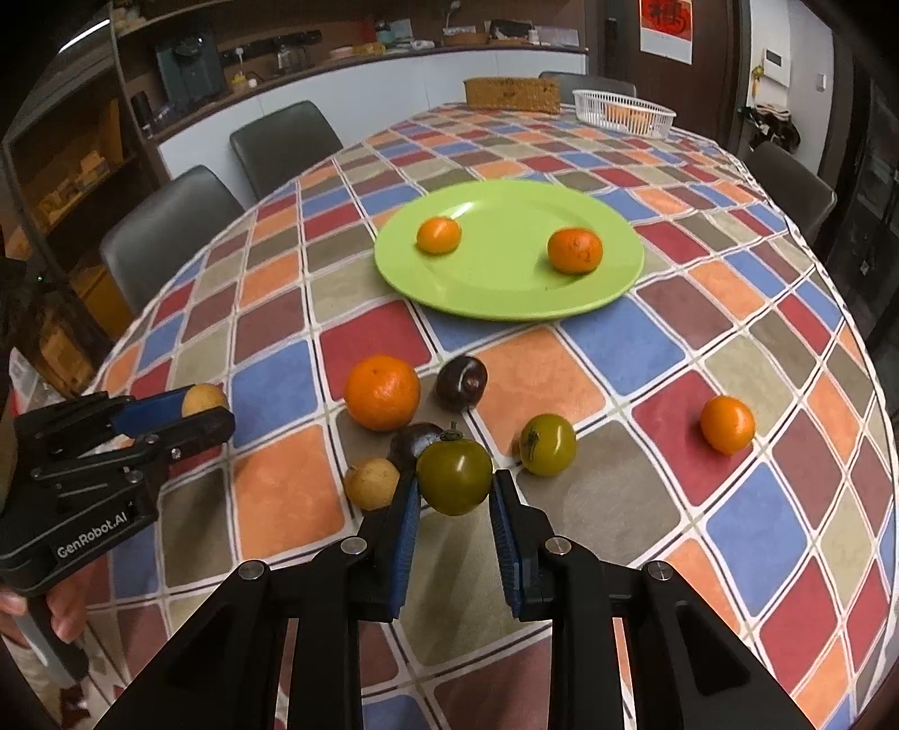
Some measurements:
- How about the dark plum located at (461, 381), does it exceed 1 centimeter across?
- yep
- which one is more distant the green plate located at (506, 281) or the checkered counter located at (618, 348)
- The green plate is further.
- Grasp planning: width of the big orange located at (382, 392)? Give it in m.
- That'd be about 0.039 meters.
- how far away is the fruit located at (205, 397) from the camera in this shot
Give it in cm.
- 13.7 centimeters, roughly.
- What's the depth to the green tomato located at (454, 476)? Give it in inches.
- That's 4.3 inches.
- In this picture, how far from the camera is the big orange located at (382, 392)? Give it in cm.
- Depth: 16.4 centimeters.
